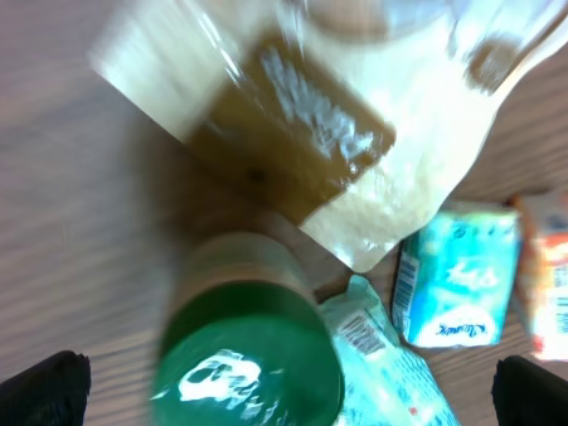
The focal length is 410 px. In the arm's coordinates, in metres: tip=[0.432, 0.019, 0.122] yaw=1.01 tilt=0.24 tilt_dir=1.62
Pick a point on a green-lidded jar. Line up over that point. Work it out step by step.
Green-lidded jar: pixel (248, 373)
Going straight down, the gripper lands at: (272, 286)
Offset right in the image ≈ -0.010 m
Offset up in the image ≈ -0.023 m
Image right, in the arm's axes = (cos(yaw), sin(yaw)) = (cos(1.01), sin(1.01)) = (0.532, 0.847)
Image up, in the arm's axes = (-sin(yaw), cos(yaw)) = (-0.847, 0.532)
Move = offset right × image right + offset up × image up = -0.010 × (0.532, 0.847) + (-0.023) × (-0.847, 0.532) = (0.014, -0.021) m
Target = tip + move = (0.432, 0.019) + (0.014, -0.021) = (0.446, -0.002) m
Length of the move = √(0.014² + (-0.021)²) = 0.025 m
Lined up already (within 0.02 m)? 0.025 ≥ 0.02, so no
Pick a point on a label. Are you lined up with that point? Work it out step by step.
Label: pixel (291, 139)
Going straight down, the gripper lands at: (272, 286)
Offset right in the image ≈ 0.015 m
Offset up in the image ≈ 0.046 m
Image right, in the arm's axes = (cos(yaw), sin(yaw)) = (cos(1.01), sin(1.01)) = (0.532, 0.847)
Image up, in the arm's axes = (-sin(yaw), cos(yaw)) = (-0.847, 0.532)
Move = offset right × image right + offset up × image up = 0.015 × (0.532, 0.847) + 0.046 × (-0.847, 0.532) = (-0.031, 0.037) m
Target = tip + move = (0.432, 0.019) + (-0.031, 0.037) = (0.401, 0.056) m
Length of the move = √((-0.031)² + 0.037²) = 0.048 m
Lined up (within 0.02 m)? 0.048 ≥ 0.02, so no
